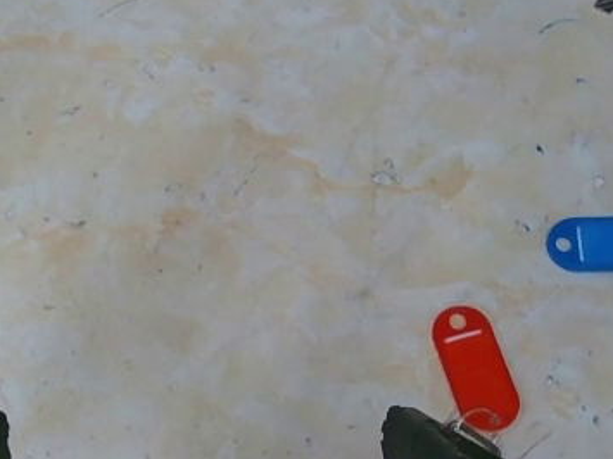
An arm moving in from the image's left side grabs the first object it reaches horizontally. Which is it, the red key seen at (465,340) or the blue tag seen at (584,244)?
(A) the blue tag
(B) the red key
(B) the red key
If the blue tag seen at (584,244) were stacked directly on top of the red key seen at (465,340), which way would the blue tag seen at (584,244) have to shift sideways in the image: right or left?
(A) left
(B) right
(A) left
